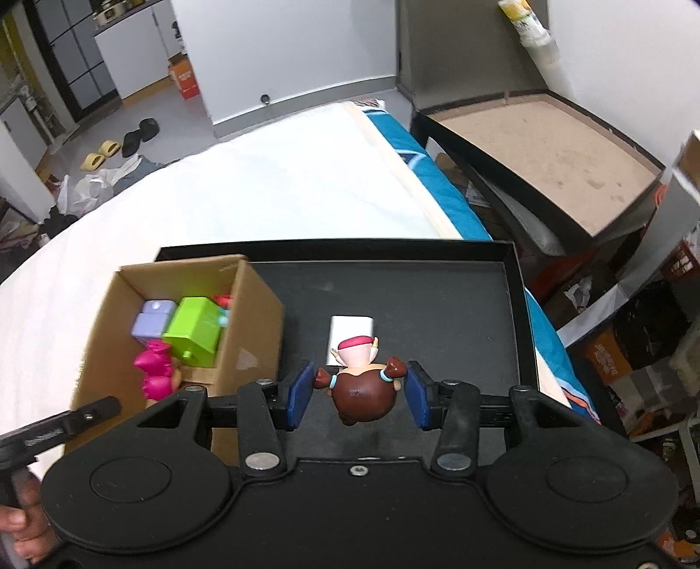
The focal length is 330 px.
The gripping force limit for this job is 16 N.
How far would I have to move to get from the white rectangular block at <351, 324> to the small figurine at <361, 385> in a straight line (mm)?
156
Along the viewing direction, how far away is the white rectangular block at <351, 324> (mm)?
279
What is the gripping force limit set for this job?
16 N
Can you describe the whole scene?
A black tray and a cardboard box holding colorful toys sit on a white-covered bed in a cluttered room, with a black two-fingered gripper in front. A brown toy figure is between the gripper's blue fingertips, and a white block lies in the tray. Slippers and bags are on the floor in the background, and part of a person's hand shows at the lower left.
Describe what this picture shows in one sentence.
A black gripper with blue fingertips is at a brown toy figure above a black tray, next to a cardboard box of colorful toys.
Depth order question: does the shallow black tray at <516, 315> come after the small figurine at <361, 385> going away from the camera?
yes
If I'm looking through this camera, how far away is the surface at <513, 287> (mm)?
288
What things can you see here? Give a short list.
Toy figure, cardboard box of colorful toys, black tray, white block, bed, slippers, gripper
